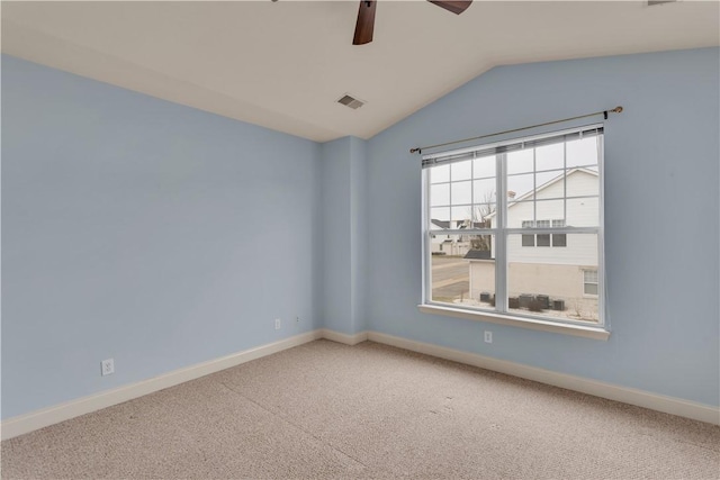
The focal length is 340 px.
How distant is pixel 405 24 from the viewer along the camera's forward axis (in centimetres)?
250

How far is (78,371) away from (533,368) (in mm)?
3670

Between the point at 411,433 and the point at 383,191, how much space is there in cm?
267

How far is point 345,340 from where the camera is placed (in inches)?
162

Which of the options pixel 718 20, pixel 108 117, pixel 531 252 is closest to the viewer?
pixel 718 20

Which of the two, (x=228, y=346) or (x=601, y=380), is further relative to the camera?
(x=228, y=346)

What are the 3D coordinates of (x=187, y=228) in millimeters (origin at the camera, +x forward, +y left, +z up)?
(3104, 1585, 103)

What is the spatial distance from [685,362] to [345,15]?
11.3ft

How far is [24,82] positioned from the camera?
2283 mm

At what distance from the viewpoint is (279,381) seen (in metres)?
3.05

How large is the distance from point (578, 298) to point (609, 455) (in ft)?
4.11

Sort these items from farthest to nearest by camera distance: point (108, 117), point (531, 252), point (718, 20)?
point (531, 252) > point (108, 117) > point (718, 20)

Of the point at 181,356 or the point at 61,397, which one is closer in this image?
the point at 61,397

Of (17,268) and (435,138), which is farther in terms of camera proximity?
(435,138)

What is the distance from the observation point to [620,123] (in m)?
2.63

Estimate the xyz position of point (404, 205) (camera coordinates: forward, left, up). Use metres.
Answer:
(3.94, -0.52, 0.41)

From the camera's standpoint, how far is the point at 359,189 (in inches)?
166

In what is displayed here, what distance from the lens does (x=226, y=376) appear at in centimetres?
318

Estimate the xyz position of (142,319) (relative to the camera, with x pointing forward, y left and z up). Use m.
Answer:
(2.80, 1.80, -0.66)

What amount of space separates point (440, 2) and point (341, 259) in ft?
9.39

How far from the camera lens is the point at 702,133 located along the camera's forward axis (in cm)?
234

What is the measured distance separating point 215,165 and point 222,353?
1854mm

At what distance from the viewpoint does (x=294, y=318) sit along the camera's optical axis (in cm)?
405
